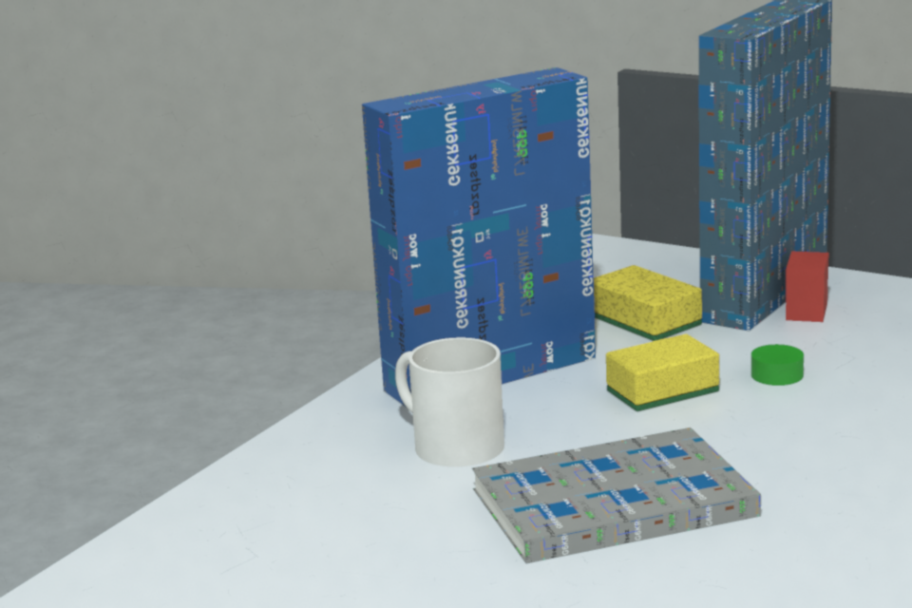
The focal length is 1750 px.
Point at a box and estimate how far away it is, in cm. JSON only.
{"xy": [484, 220], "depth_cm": 162.2}
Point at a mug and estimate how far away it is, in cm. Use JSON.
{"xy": [454, 400], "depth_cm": 150.3}
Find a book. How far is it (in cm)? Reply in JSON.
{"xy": [614, 494], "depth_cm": 141.7}
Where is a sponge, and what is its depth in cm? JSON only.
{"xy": [647, 302], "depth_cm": 176.0}
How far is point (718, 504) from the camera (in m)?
1.395
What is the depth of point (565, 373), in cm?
170.3
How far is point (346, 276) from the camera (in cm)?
435.8
